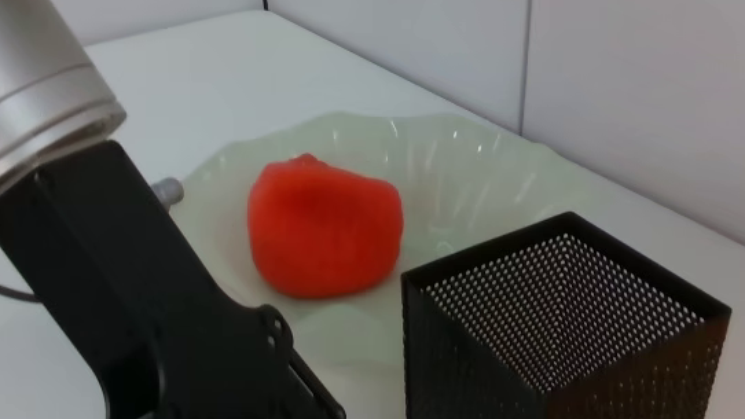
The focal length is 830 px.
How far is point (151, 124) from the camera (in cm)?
65.4
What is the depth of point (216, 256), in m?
0.440
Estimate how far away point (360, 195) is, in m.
0.425
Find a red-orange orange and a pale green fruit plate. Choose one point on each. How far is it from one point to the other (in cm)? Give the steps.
Red-orange orange: at (322, 227), depth ≈ 42.5 cm
Pale green fruit plate: at (480, 172), depth ≈ 49.0 cm
Gap in the image plane ≈ 9.9 cm
Depth gap = 49.0 - 42.5 = 6.5 cm
Total distance = sqrt(gap in the image plane^2 + depth gap^2) = sqrt(9.9^2 + 6.5^2) = 11.8 cm
